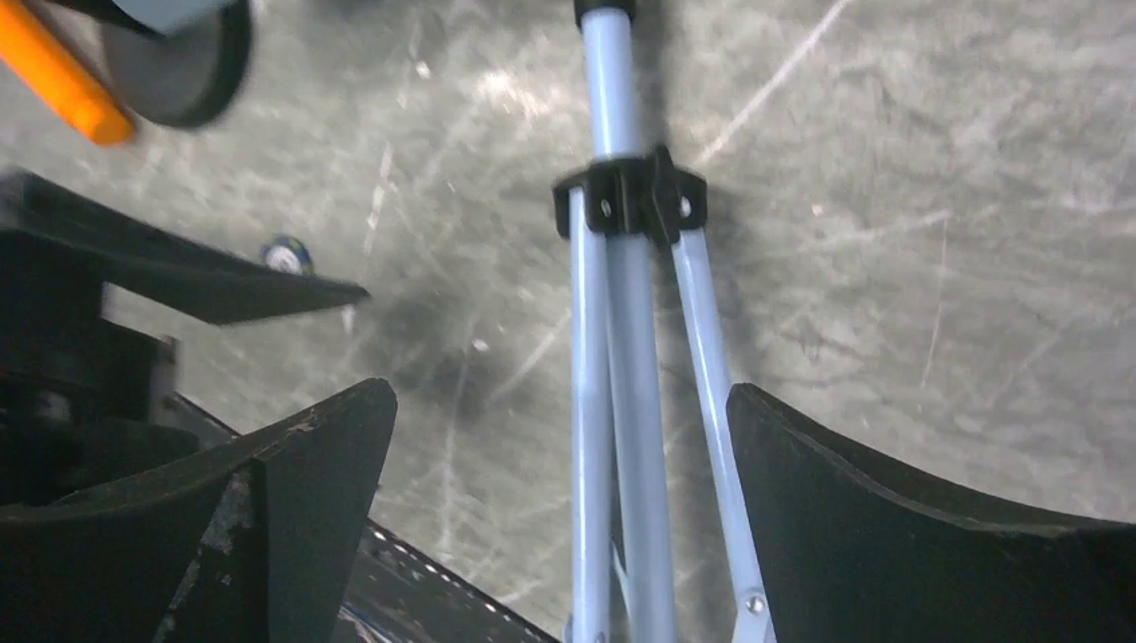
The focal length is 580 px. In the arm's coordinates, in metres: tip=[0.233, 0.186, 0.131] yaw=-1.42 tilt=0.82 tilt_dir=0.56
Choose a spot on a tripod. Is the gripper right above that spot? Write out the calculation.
Tripod: at (632, 200)
Spot straight below the gripper: (657, 337)
Offset right in the picture ≈ -0.007 m
Offset up in the picture ≈ 0.054 m
Picture right, in the arm's axes = (cos(yaw), sin(yaw)) = (cos(-1.42), sin(-1.42)) = (0.150, -0.989)
Picture up, in the arm's axes = (-sin(yaw), cos(yaw)) = (0.989, 0.150)
Move = offset right × picture right + offset up × picture up = -0.007 × (0.150, -0.989) + 0.054 × (0.989, 0.150) = (0.052, 0.015) m
Goal = tip + move = (0.233, 0.186) + (0.052, 0.015) = (0.285, 0.201) m
Distance to move = √(0.052² + 0.015²) = 0.054 m
Lined up (within 0.02 m)? 0.054 ≥ 0.02, so no
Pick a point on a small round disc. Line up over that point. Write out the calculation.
Small round disc: at (176, 73)
Spot straight below the gripper: (657, 337)
Offset right in the picture ≈ -0.292 m
Offset up in the picture ≈ 0.137 m
Picture right, in the arm's axes = (cos(yaw), sin(yaw)) = (cos(-1.42), sin(-1.42)) = (0.150, -0.989)
Picture up, in the arm's axes = (-sin(yaw), cos(yaw)) = (0.989, 0.150)
Move = offset right × picture right + offset up × picture up = -0.292 × (0.150, -0.989) + 0.137 × (0.989, 0.150) = (0.092, 0.309) m
Goal = tip + move = (0.233, 0.186) + (0.092, 0.309) = (0.325, 0.495) m
Distance to move = √(0.092² + 0.309²) = 0.322 m
Lined up to begin with (within 0.02 m)? 0.322 ≥ 0.02, so no
